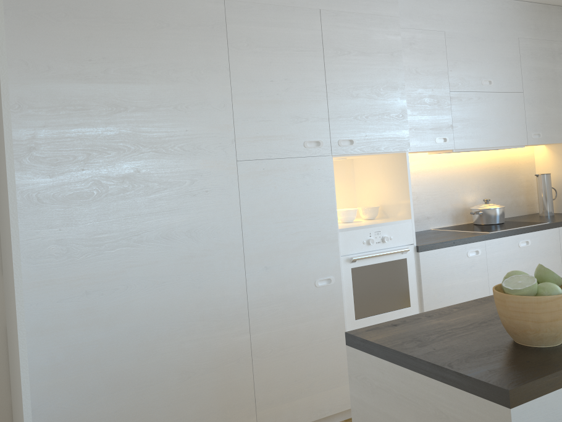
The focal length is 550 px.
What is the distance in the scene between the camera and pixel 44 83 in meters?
2.39

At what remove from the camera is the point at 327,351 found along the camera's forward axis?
10.3 ft

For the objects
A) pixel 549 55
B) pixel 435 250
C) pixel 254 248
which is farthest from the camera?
pixel 549 55

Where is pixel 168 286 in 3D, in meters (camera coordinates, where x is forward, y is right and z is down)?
(2.69, -0.55, 0.36)

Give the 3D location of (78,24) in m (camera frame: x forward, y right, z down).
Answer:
(2.45, -0.93, -0.86)

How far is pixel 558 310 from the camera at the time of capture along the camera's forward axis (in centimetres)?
140

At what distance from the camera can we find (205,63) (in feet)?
9.04

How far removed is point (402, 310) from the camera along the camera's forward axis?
11.2 ft

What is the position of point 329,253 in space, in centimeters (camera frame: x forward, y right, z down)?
(314, 28, 24)

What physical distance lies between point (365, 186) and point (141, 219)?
69.5 inches

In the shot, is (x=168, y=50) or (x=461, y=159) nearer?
(x=168, y=50)

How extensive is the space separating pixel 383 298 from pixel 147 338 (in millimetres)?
1437

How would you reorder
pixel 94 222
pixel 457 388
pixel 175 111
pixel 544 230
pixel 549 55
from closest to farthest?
pixel 457 388 → pixel 94 222 → pixel 175 111 → pixel 544 230 → pixel 549 55

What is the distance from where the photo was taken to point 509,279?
149 centimetres

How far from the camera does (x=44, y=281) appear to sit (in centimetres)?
242

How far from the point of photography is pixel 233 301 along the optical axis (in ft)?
9.36

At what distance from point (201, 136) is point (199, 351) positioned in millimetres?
1071

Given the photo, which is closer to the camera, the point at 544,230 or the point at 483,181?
the point at 544,230

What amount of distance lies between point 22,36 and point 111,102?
464mm

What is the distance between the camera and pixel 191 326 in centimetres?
275

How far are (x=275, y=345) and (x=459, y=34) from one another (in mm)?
2578

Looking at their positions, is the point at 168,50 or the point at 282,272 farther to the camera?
the point at 282,272

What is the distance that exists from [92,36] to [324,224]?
1567 mm
